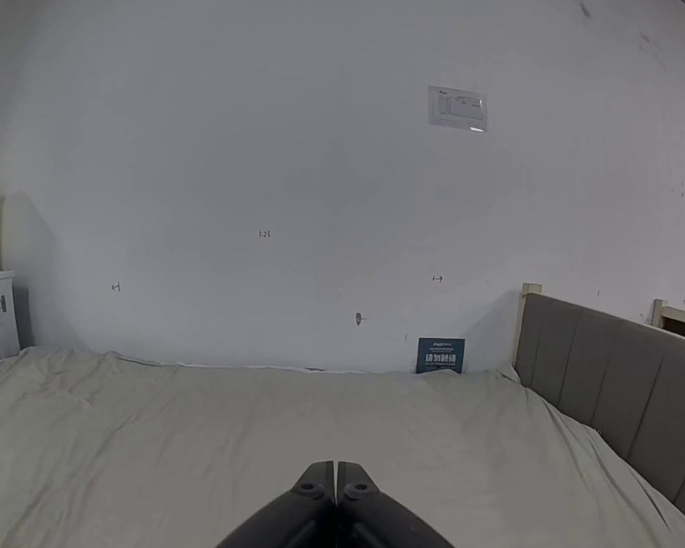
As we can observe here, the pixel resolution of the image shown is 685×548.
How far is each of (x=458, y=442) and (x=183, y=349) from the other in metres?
1.029

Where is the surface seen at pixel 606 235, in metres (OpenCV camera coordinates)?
(1.110, -0.204, 1.133)

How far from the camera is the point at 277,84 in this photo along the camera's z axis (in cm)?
111.3

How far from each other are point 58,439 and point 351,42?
1.516 metres

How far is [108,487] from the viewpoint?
15.81 inches

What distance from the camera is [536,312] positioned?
3.173 ft

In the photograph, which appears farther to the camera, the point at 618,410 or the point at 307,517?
the point at 618,410

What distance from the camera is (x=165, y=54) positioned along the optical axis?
1100 millimetres

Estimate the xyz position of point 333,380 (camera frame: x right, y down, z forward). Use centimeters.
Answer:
(-2.9, 33.8, 102.5)

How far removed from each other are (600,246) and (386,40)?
1182 millimetres

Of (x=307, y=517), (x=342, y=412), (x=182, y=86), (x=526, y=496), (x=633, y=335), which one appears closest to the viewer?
(x=307, y=517)

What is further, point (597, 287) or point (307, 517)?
point (597, 287)

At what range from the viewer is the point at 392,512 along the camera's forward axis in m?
0.068

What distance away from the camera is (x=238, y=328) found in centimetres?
116.8

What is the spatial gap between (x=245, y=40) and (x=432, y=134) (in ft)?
2.662

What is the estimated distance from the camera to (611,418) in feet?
1.724

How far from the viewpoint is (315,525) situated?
0.226ft

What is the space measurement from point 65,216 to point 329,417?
1.408m

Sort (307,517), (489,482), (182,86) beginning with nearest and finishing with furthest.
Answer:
1. (307,517)
2. (489,482)
3. (182,86)

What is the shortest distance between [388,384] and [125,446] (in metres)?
0.758

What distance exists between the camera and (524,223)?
1.138m

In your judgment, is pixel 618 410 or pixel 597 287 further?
pixel 597 287

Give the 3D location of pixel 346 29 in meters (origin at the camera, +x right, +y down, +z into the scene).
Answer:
(0.017, -0.954, 1.093)
